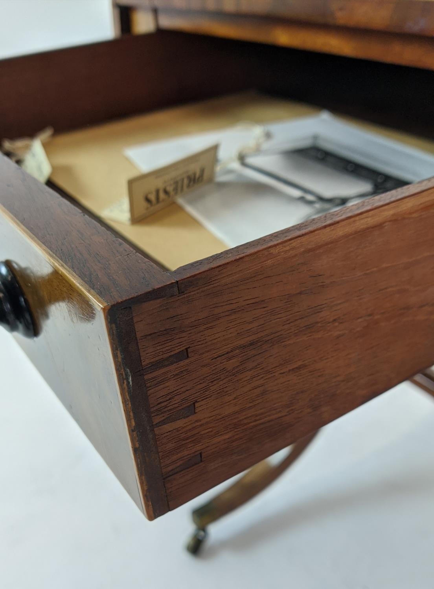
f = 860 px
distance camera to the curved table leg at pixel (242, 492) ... 1.094 m
